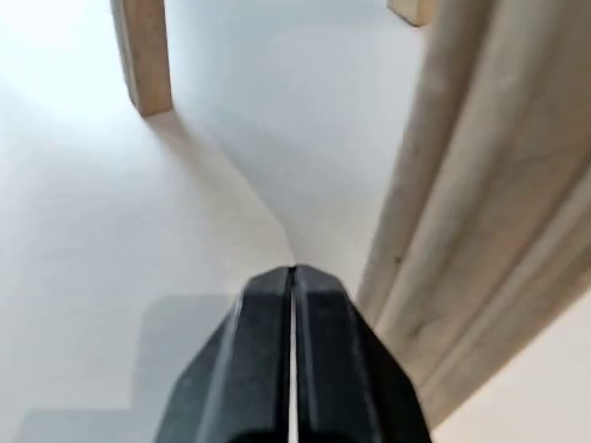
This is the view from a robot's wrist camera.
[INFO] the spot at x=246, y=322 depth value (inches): 2.7
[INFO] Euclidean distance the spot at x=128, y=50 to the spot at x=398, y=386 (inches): 8.0
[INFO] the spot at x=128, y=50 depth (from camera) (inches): 7.7
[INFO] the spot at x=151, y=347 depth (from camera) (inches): 5.4
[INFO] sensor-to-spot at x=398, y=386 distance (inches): 2.4
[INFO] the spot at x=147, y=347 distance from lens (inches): 5.4
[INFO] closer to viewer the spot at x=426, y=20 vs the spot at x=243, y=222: spot at x=243, y=222
